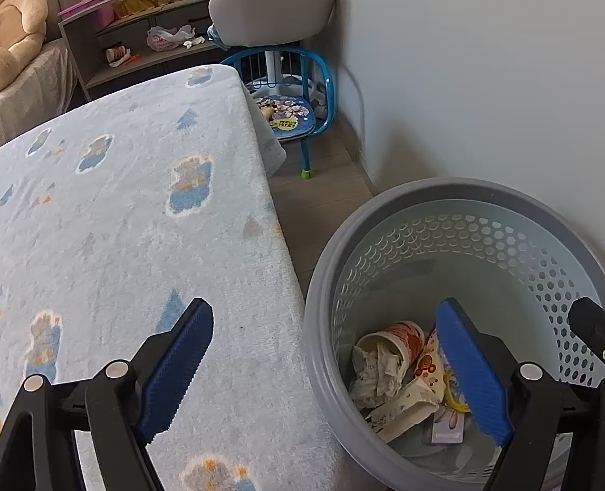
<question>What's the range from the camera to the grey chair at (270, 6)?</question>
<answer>Approximately 687 millimeters.</answer>
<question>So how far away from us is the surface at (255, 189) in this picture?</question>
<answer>The surface at (255, 189) sits about 308 millimeters away.</answer>
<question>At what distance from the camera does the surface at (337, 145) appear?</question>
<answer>The depth is 1059 millimeters.</answer>
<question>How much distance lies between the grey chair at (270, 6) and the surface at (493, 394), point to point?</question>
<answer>Roughly 924 millimeters in a straight line.</answer>
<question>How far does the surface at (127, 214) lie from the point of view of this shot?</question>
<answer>The depth is 304 millimeters.</answer>
